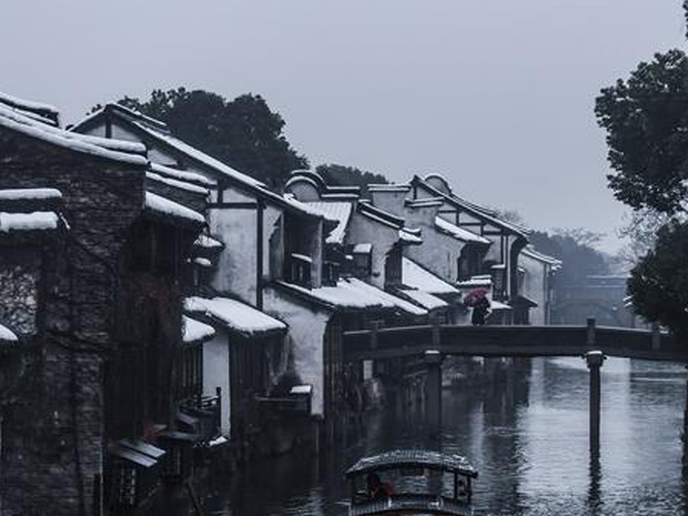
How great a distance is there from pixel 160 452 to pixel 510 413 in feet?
140

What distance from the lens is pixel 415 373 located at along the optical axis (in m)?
78.4

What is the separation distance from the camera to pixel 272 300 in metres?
50.5

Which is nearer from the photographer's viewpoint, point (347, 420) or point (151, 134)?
point (151, 134)

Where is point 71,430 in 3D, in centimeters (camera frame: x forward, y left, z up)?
(2599, 479, -305)

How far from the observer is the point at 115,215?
1052 inches

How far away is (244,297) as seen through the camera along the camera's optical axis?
49.3 meters

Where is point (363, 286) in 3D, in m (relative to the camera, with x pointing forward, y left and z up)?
(64.09, -0.85, -1.25)

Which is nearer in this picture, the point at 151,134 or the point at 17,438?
the point at 17,438

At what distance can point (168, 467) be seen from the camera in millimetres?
31931

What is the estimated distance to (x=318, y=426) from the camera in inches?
2029

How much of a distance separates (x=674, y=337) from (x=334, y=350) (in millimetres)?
13024

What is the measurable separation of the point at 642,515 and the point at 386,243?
3176 centimetres

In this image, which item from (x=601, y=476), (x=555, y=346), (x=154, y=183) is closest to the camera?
(x=154, y=183)

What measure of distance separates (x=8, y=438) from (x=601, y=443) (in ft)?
112

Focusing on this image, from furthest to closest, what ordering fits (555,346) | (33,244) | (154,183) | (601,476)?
(555,346) → (601,476) → (154,183) → (33,244)

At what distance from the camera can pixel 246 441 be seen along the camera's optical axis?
48.3 m

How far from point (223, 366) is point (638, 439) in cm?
1987

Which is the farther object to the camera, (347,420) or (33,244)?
(347,420)

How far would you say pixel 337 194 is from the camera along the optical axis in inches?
2748

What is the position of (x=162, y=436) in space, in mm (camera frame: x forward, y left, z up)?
(31339, 3870, -3817)

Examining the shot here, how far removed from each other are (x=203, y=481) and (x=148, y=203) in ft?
52.8

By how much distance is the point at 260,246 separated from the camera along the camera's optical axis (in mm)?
49075
